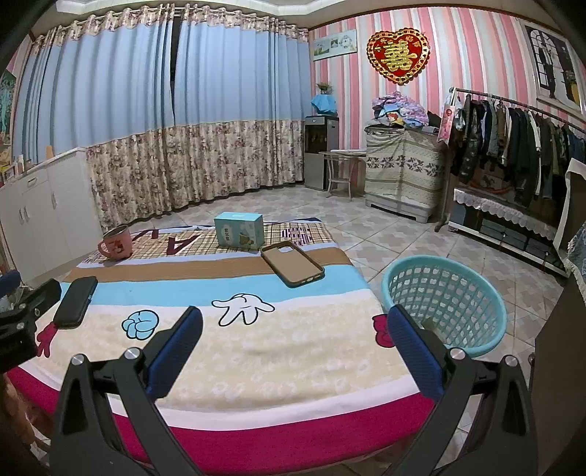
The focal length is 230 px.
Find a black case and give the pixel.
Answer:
(74, 302)

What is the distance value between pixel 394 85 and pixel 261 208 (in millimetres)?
2139

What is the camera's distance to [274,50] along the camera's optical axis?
2245mm

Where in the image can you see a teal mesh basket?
[447, 289]

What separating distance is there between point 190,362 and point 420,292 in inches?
18.02

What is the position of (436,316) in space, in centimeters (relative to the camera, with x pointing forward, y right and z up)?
(42.6, 33.0, -17.6)

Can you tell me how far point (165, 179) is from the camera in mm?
2077

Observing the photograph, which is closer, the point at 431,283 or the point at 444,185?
the point at 431,283

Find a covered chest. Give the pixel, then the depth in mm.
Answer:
(403, 176), 1914 mm

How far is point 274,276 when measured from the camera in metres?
0.409

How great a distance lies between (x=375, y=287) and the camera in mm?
1123

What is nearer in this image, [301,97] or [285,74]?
[285,74]

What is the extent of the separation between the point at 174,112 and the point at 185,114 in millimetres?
135

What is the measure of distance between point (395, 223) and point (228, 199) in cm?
192.6

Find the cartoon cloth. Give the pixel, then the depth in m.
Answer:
[293,369], 0.231 m

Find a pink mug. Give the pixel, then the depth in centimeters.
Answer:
(117, 243), 42.8 centimeters

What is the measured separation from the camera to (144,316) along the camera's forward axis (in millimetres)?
293

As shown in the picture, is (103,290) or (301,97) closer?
(103,290)

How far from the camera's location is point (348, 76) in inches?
92.90

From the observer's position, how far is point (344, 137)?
9.158 feet

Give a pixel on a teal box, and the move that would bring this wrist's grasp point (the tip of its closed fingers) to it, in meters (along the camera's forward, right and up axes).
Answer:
[238, 230], offset (0.368, -0.124, 0.059)

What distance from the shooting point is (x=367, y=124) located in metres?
2.022

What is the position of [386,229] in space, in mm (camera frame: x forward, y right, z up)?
(1803, 789, 96)
